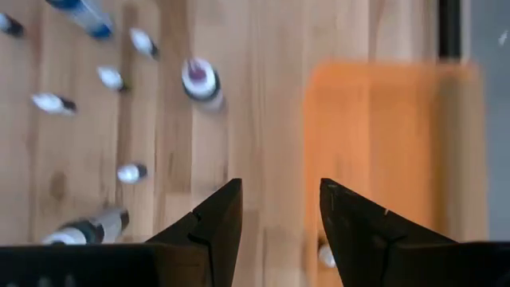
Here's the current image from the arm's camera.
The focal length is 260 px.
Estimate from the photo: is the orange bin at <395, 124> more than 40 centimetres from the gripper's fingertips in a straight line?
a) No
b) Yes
a
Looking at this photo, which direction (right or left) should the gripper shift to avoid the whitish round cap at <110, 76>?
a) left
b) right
b
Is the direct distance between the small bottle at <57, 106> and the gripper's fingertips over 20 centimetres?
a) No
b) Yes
b
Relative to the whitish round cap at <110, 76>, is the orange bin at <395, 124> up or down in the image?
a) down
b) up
a
